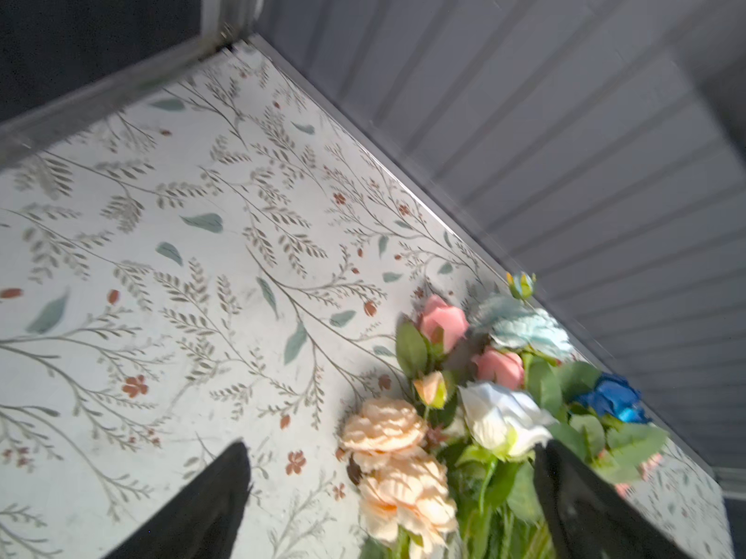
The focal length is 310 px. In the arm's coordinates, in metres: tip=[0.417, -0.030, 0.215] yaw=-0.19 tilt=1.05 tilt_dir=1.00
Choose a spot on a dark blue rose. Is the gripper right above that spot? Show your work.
Dark blue rose: at (612, 398)
Going straight down, the gripper lands at: (256, 451)
Offset right in the image ≈ 0.289 m
Offset up in the image ≈ 0.039 m
Image right, in the arm's axes = (cos(yaw), sin(yaw)) = (cos(-0.19), sin(-0.19)) = (0.982, -0.189)
Image up, in the arm's axes = (-sin(yaw), cos(yaw)) = (0.189, 0.982)
Move = offset right × image right + offset up × image up = 0.289 × (0.982, -0.189) + 0.039 × (0.189, 0.982) = (0.291, -0.016) m
Target = tip + move = (0.417, -0.030) + (0.291, -0.016) = (0.708, -0.046) m
Distance to move = √(0.291² + (-0.016)²) = 0.291 m
Lined up (within 0.02 m)? 0.291 ≥ 0.02, so no
